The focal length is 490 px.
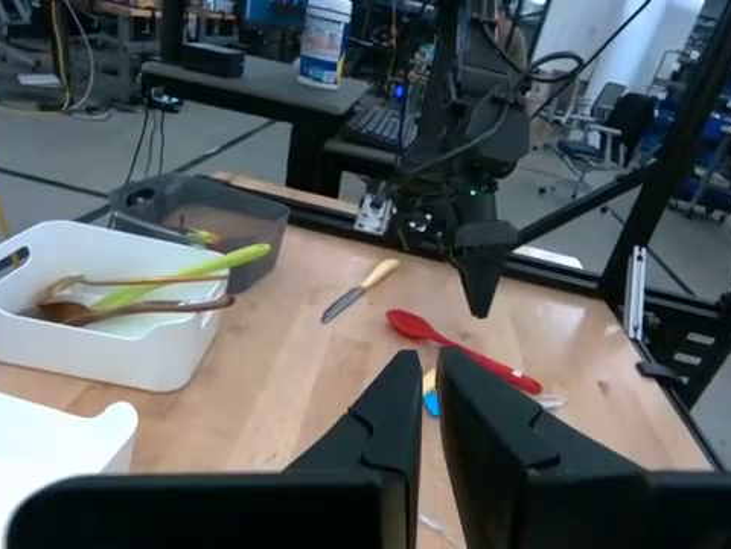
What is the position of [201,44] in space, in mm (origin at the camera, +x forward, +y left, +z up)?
(1123, 370, 519)

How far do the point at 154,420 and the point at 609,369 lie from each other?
539 millimetres

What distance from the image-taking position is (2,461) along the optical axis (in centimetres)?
34.6

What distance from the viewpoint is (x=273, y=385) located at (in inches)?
18.79

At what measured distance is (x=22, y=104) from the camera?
408.6cm

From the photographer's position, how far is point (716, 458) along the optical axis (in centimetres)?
51.0

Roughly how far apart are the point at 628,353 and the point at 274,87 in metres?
0.941

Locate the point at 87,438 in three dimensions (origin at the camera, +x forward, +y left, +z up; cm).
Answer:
(33.0, 18.6, -10.9)

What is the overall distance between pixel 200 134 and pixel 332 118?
3.190 m

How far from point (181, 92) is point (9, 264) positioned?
78.3cm

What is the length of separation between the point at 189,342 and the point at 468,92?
0.372m

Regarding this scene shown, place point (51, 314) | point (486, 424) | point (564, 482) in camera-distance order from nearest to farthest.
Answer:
point (564, 482) → point (486, 424) → point (51, 314)

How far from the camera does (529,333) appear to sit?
668 mm

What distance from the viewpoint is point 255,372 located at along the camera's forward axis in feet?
1.601

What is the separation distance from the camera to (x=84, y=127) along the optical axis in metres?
3.925

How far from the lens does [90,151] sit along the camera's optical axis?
11.413ft

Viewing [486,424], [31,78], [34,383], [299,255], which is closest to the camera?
[486,424]

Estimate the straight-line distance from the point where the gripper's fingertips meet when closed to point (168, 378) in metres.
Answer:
0.373

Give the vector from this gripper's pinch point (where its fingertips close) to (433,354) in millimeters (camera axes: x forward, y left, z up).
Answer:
(464, -67, -73)

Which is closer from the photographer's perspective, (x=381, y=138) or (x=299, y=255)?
(x=299, y=255)

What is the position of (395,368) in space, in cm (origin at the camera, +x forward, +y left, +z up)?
(9.4, -0.6, -1.8)

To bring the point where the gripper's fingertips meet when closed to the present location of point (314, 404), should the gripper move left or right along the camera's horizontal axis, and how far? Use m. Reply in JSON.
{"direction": "left", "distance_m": 0.061}

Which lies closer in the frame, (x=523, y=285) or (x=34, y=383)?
(x=34, y=383)

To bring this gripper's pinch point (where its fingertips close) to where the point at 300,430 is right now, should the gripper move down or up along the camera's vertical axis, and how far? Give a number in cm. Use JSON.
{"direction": "down", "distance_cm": 11.7}

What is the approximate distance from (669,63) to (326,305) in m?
5.357

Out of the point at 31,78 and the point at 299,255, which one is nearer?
the point at 299,255

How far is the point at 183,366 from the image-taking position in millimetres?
441
